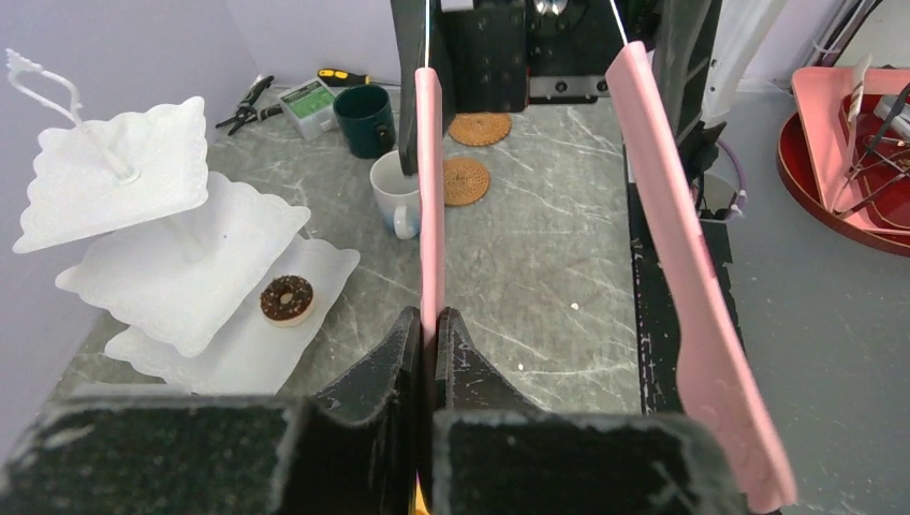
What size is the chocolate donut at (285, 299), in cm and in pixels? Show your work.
Actual span ≈ 6.7 cm
Opposite edges: (269, 321), (305, 280)
Span in the image = √((305 − 269)² + (321 − 280)²) = 55 px
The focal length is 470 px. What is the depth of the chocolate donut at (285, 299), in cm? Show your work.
Distance from the camera = focal length × actual span ÷ span in the image = 470 × 6.7 ÷ 55 = 57.3 cm
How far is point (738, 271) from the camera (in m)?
0.587
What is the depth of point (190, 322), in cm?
44.9
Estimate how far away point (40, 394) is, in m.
0.557
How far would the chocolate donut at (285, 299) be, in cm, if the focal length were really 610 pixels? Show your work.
Distance from the camera = focal length × actual span ÷ span in the image = 610 × 6.7 ÷ 55 = 74.3 cm
